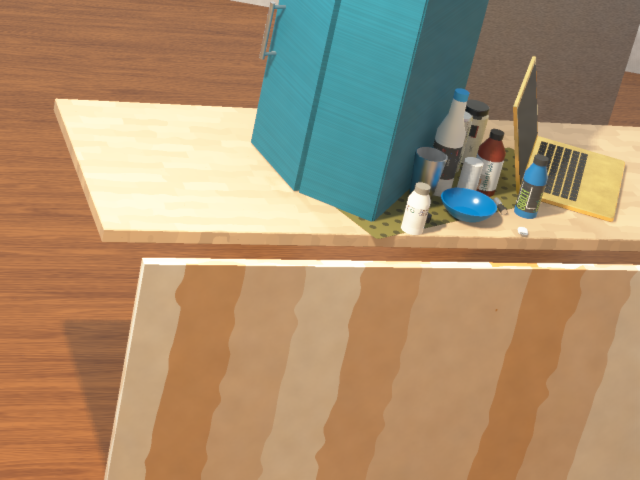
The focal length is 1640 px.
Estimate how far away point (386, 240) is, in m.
3.274
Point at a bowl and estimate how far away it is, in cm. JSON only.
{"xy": [468, 204], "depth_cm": 343.8}
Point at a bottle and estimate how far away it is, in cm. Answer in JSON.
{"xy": [417, 210], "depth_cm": 326.2}
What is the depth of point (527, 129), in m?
3.625
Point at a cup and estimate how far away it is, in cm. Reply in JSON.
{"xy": [427, 168], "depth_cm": 336.6}
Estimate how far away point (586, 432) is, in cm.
326.8
